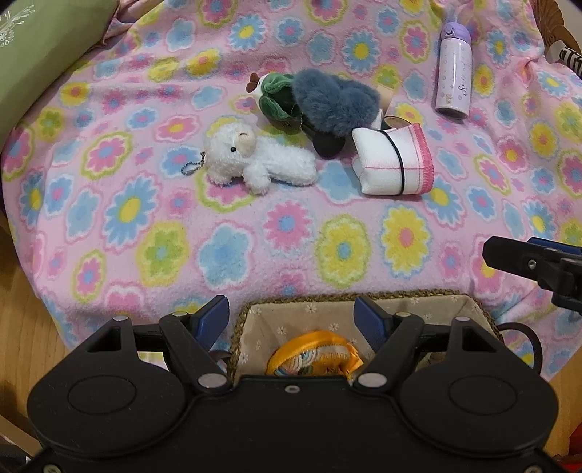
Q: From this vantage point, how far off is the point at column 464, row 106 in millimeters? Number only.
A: 353
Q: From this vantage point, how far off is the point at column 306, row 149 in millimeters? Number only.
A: 278
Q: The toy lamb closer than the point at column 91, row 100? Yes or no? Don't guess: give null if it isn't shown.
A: Yes
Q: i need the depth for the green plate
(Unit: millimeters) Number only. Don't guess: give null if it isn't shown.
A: null
